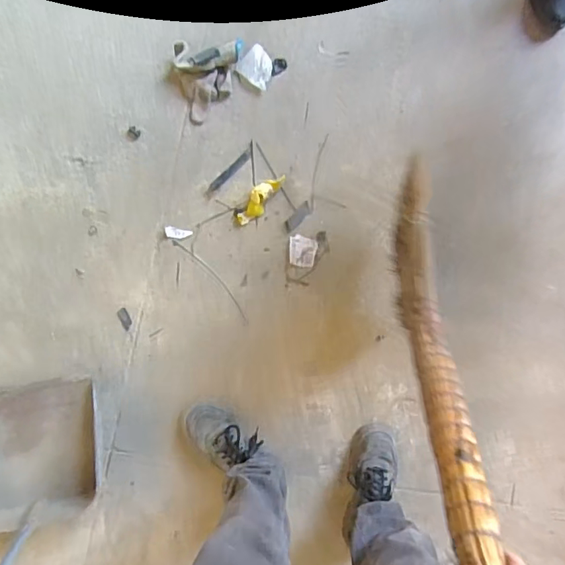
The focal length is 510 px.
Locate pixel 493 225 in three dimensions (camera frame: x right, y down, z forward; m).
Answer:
(0.471, -0.128, 1.129)

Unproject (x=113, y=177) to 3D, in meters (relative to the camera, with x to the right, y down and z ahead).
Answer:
(-0.340, -0.211, 1.016)

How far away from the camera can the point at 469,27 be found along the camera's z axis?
1.077m

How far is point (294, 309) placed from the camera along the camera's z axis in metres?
1.092

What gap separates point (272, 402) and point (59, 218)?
0.583 metres

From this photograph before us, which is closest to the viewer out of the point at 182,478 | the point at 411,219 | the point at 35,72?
the point at 411,219

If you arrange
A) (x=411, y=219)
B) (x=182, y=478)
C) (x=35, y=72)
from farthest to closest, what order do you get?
(x=182, y=478) > (x=35, y=72) > (x=411, y=219)

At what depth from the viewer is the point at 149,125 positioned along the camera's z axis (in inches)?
39.90

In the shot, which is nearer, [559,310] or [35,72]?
[35,72]

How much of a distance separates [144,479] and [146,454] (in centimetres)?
5.4

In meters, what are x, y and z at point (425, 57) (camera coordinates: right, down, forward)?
(0.306, -0.481, 1.079)

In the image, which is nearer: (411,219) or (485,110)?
(411,219)

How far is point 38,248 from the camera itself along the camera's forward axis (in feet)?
3.307

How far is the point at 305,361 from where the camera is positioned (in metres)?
1.106

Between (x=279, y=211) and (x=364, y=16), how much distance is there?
441 mm

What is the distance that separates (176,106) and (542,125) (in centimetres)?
79.2

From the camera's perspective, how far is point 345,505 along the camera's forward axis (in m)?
1.111

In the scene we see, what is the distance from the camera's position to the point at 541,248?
1.151m

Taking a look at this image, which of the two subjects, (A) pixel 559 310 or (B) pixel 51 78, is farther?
(A) pixel 559 310

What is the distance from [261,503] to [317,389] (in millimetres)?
326

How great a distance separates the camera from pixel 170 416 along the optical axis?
1.078 metres

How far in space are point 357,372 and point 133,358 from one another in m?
0.483

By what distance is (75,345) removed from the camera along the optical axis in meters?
1.022
